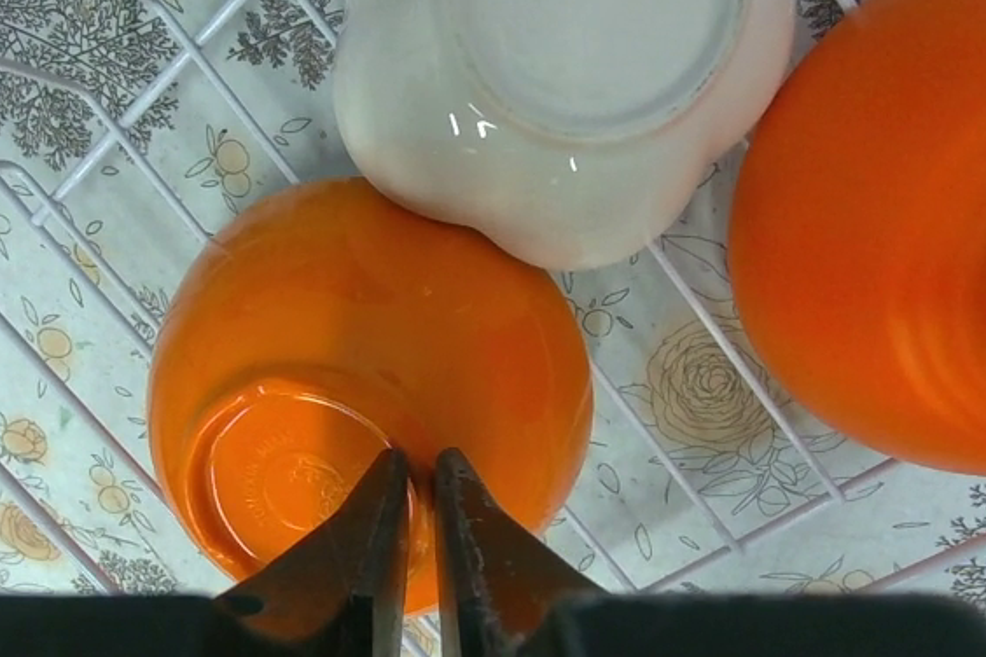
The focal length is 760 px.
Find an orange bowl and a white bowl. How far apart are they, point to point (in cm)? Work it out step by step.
Orange bowl: pixel (364, 336), depth ≈ 14.8 cm
White bowl: pixel (558, 70), depth ≈ 12.9 cm
Offset in the image plane ≈ 5.7 cm
Depth offset = 14.8 - 12.9 = 1.9 cm
Total distance = √(offset in the image plane² + depth offset²) = √(5.7² + 1.9²) = 6.0 cm
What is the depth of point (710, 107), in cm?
13.4
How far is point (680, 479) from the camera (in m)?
0.226
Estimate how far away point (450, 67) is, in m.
0.133
